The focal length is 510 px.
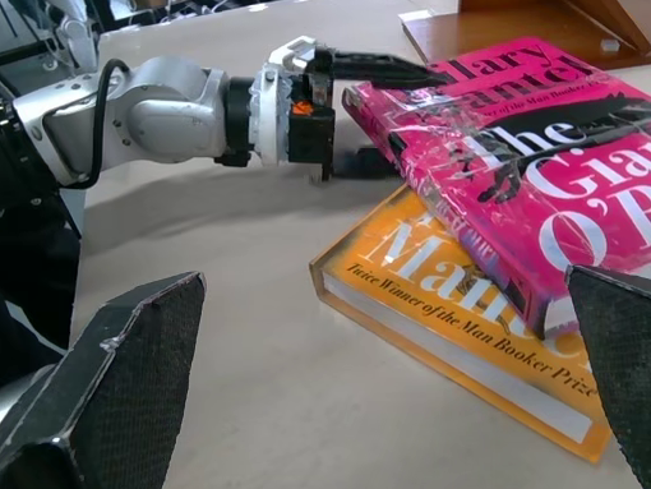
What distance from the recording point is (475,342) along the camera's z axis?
0.743ft

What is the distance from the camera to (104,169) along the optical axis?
13.30 inches

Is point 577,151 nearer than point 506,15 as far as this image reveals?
Yes

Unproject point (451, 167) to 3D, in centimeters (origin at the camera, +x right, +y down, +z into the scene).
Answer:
(7.0, -4.3, 27.8)

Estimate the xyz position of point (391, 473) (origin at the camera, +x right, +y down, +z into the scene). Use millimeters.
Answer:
(28, 97, 215)

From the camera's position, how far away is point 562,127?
28.8 cm

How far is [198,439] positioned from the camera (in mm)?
238

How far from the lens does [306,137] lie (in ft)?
1.060

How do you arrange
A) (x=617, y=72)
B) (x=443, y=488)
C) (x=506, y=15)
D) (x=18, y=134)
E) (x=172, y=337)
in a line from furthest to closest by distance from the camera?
(x=506, y=15) > (x=617, y=72) > (x=18, y=134) > (x=443, y=488) > (x=172, y=337)

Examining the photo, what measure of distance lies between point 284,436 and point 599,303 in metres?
0.178

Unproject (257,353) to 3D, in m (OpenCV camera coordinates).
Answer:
(-0.036, 0.057, 0.270)

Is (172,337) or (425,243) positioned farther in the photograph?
(425,243)

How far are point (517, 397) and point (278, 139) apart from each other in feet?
0.672

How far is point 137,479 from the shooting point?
2.77 inches

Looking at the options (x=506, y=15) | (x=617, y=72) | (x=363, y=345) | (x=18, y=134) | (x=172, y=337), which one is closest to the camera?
(x=172, y=337)

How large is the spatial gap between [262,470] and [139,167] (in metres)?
0.283

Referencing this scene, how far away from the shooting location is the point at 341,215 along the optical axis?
0.341m

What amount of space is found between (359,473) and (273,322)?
0.096 meters

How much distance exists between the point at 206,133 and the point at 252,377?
6.11 inches

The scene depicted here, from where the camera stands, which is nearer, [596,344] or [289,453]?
[596,344]

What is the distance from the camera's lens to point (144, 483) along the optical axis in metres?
0.072

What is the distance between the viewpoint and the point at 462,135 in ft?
0.976

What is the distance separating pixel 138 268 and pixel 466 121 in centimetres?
22.8
